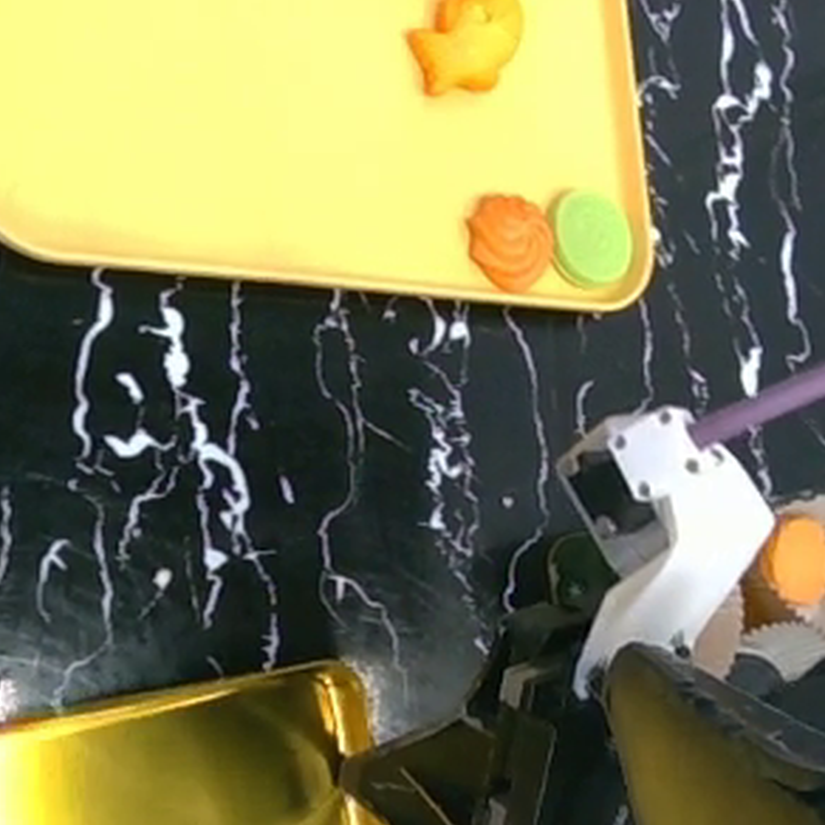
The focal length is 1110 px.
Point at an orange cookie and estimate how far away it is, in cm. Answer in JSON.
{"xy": [509, 230], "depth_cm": 45.8}
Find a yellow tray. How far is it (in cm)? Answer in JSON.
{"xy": [187, 97], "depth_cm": 40.8}
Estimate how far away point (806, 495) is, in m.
0.548
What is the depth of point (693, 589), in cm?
27.9
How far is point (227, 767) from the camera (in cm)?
38.7
